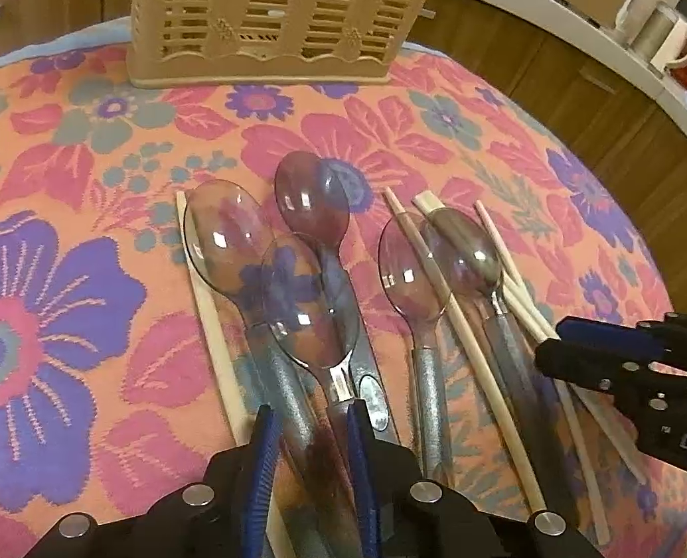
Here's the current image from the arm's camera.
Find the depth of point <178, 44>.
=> about 19.0 cm
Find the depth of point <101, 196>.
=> about 15.2 cm
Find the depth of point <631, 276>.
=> about 26.7 cm
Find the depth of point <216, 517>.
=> about 6.7 cm
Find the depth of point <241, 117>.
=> about 20.9 cm
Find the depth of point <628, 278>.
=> about 26.4 cm
